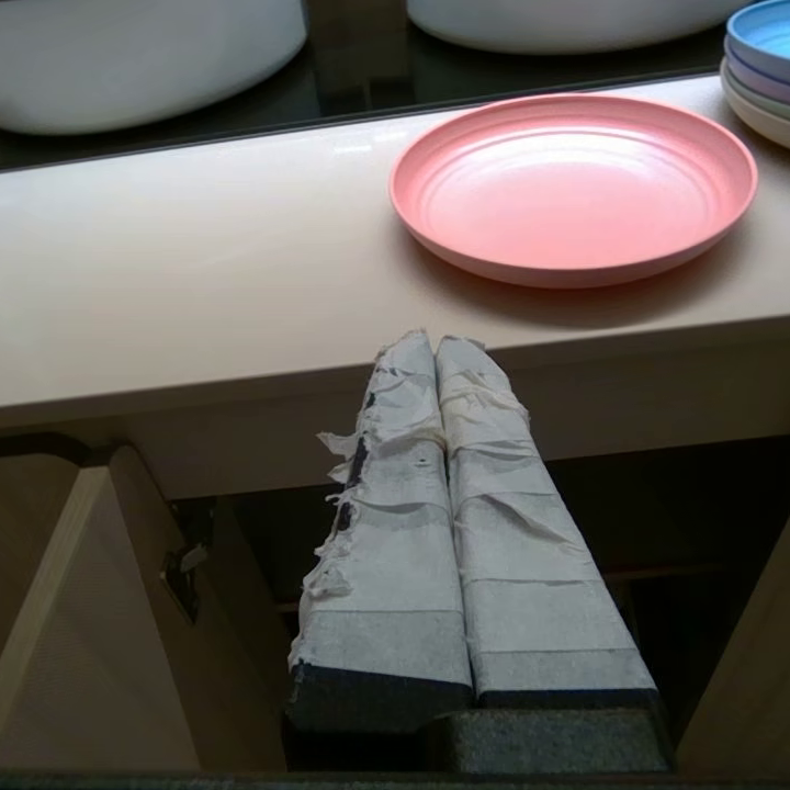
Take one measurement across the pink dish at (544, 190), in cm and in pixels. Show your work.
Actual size ≈ 19.9 cm
Edge pixels: (390, 190), (756, 190)
Apparent size = 756 − 390 = 366 px
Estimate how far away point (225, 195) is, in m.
0.495
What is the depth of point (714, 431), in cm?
41.1
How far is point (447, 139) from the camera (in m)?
0.465
